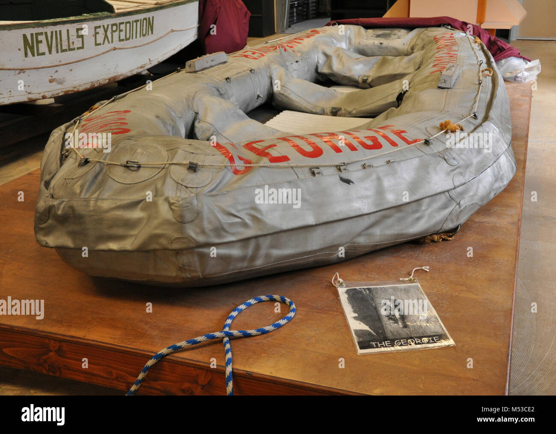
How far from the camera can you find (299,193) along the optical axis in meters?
1.37

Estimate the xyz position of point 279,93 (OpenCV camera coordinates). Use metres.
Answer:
(0.01, -0.65, 2.71)

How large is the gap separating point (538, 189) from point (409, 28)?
1.52 meters

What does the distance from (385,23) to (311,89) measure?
1243mm

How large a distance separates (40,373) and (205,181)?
79 cm

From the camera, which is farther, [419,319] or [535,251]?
[535,251]

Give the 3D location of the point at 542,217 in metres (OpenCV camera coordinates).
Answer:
(1.22, 0.00, 2.37)

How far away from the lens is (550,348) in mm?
1610

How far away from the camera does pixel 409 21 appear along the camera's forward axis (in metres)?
3.53

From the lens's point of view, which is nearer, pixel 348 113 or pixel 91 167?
pixel 91 167

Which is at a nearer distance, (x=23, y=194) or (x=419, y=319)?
(x=419, y=319)

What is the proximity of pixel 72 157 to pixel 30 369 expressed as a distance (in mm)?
588

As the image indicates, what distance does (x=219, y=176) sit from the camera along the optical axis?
1318 millimetres

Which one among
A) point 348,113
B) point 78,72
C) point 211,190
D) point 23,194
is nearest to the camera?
point 211,190

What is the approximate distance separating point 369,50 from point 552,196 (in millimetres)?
1548

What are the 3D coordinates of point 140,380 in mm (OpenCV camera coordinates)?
(-328, 392, 1229)

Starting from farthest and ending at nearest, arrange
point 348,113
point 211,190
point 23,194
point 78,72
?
point 78,72
point 348,113
point 23,194
point 211,190

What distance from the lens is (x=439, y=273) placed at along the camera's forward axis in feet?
4.95

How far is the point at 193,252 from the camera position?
50.7 inches

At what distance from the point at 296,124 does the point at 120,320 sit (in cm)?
143

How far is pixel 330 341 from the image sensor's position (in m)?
1.27

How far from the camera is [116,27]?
3201 millimetres

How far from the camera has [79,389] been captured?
153 centimetres
